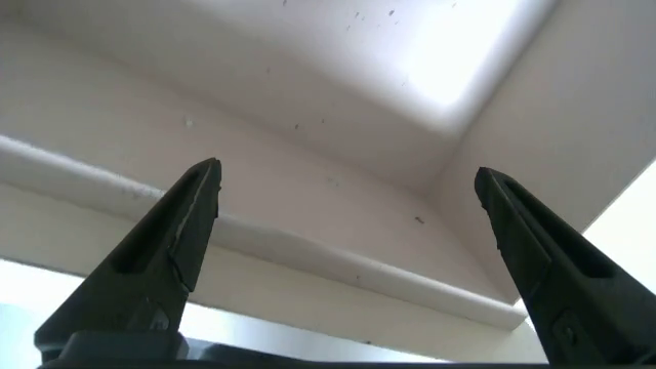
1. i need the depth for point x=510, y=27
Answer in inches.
10.1 in
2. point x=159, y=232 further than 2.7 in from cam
Yes
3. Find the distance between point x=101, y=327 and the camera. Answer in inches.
2.5 in
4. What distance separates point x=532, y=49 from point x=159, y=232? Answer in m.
0.288 m
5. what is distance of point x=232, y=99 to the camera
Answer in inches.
9.6 in
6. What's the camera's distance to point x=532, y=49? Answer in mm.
255 mm
